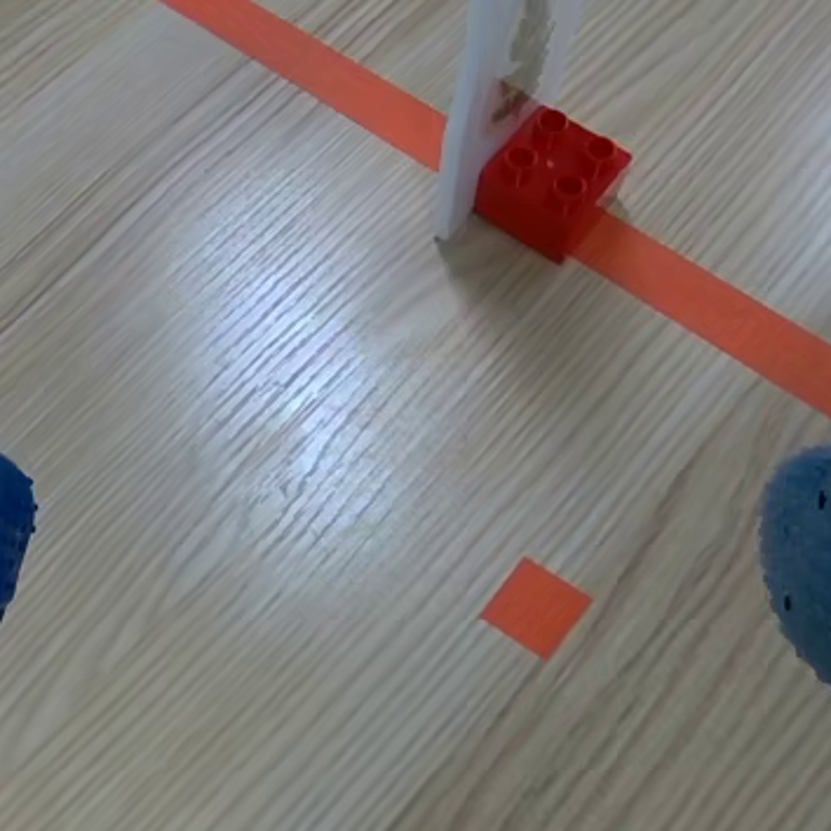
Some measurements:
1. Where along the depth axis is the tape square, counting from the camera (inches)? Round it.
9 inches.
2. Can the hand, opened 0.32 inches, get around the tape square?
Nope.
